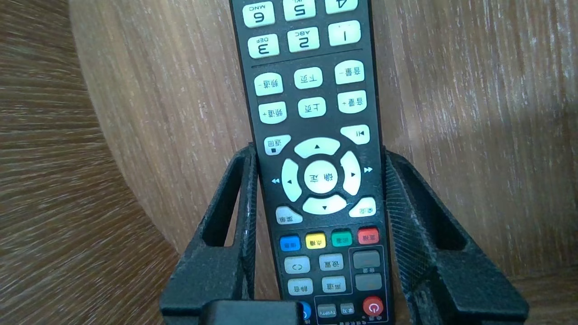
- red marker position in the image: red marker not visible
- the point at 201,76 vs the remote control located at 316,113 farther: the point at 201,76
